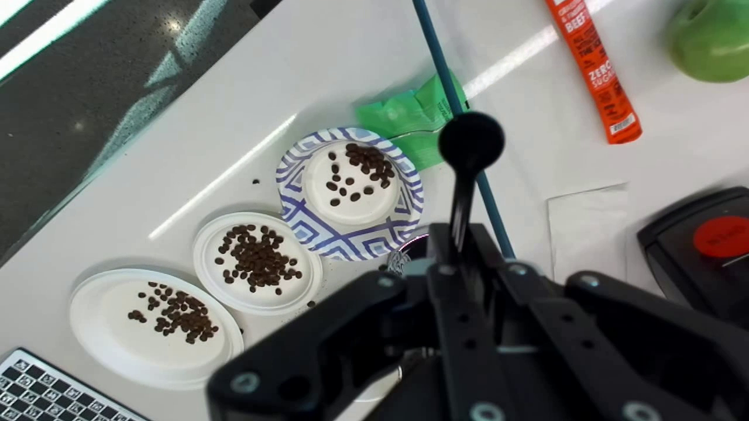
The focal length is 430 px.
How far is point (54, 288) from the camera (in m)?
0.55
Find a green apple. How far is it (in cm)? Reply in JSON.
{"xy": [708, 27], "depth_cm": 31.8}
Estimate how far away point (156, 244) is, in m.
0.50
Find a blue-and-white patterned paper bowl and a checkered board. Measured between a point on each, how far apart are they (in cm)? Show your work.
Blue-and-white patterned paper bowl: pixel (352, 231), depth ≈ 47.2 cm
Checkered board: pixel (43, 395), depth ≈ 62.8 cm
Gap in the image plane ≈ 52.3 cm
Depth gap = 62.8 - 47.2 = 15.6 cm
Straight-line distance = sqrt(gap in the image plane^2 + depth gap^2) = sqrt(52.3^2 + 15.6^2) = 54.6 cm
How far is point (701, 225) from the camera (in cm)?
41.0
